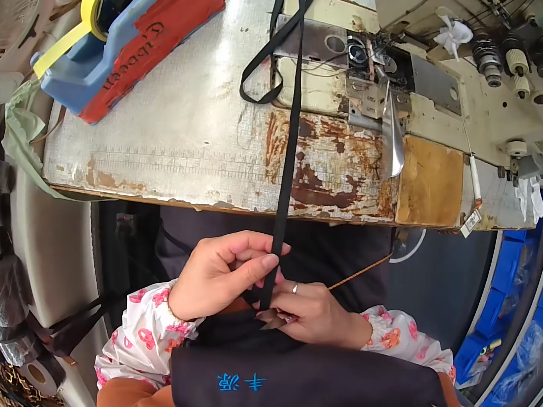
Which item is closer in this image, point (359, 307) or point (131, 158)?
point (131, 158)

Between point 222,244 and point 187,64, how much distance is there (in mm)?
183

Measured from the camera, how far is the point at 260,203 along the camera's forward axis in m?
0.224

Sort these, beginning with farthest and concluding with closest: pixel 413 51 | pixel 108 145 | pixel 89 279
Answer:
pixel 89 279 → pixel 413 51 → pixel 108 145

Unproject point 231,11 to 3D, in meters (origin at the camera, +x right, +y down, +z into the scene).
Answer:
(-0.044, -0.218, 0.202)

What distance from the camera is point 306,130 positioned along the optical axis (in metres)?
0.225

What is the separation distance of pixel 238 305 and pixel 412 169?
0.926 ft

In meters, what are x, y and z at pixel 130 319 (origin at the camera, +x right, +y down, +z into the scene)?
(-0.150, 0.128, 0.201)

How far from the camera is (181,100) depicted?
0.206 m

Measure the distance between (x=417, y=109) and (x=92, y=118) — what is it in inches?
14.60

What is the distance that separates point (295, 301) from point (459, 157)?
284mm

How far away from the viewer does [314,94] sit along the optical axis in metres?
0.219

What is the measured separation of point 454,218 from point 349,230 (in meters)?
0.201

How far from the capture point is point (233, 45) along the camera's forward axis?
0.207 meters

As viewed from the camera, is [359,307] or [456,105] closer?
[456,105]

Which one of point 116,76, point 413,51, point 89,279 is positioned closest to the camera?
point 116,76

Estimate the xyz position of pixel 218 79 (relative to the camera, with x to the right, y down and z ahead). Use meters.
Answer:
(-0.052, -0.123, 0.208)

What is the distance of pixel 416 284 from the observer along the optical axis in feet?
4.615

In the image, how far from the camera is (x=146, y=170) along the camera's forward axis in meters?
0.208

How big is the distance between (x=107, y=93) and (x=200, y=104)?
0.099 metres

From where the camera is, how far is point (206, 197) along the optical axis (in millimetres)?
218

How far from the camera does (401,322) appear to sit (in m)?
0.244

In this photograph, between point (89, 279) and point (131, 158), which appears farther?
point (89, 279)
